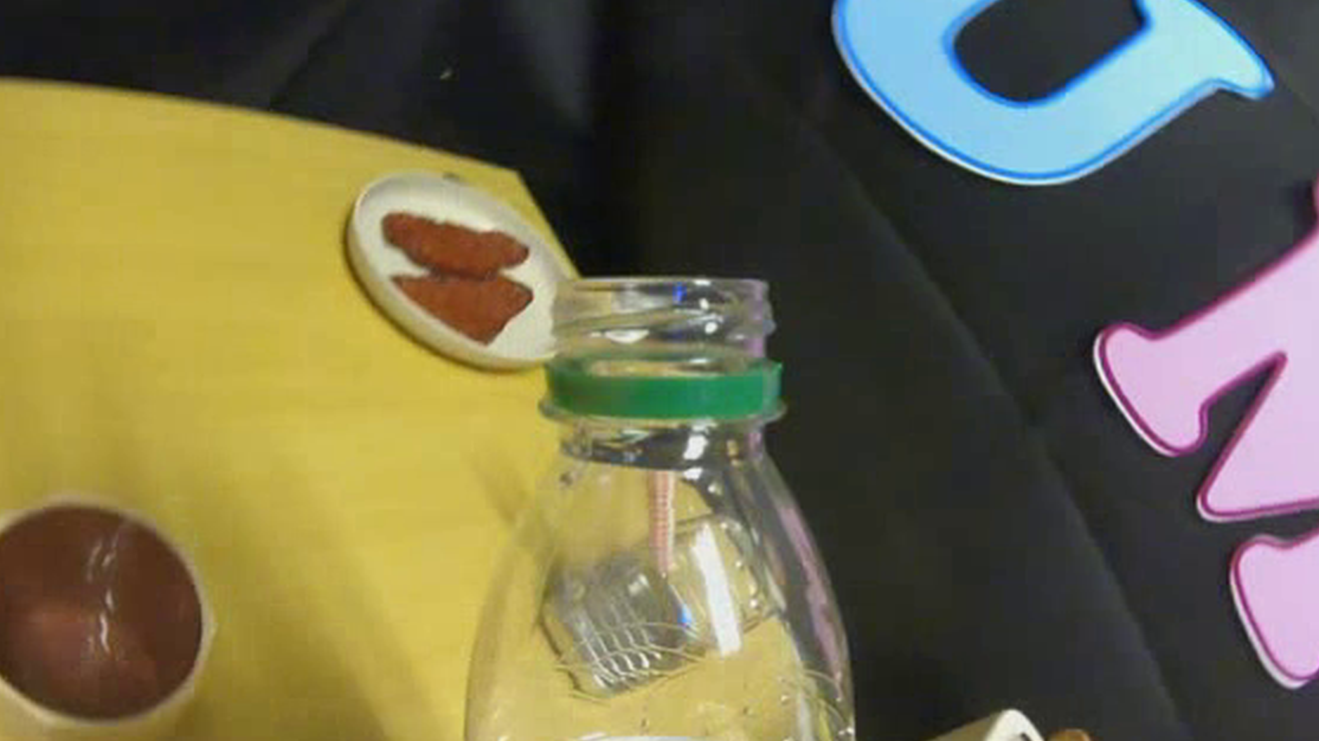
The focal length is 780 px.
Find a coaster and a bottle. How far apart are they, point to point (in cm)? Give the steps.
Coaster: pixel (455, 271), depth ≈ 57.7 cm
Bottle: pixel (659, 713), depth ≈ 9.6 cm
Difference across the image ≈ 28.1 cm
Depth difference = 57.7 - 9.6 = 48.1 cm
Distance = sqrt(difference across the image^2 + depth difference^2) = sqrt(28.1^2 + 48.1^2) = 55.7 cm
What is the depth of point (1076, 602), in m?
0.54
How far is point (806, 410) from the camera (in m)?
0.64
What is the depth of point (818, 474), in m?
0.64
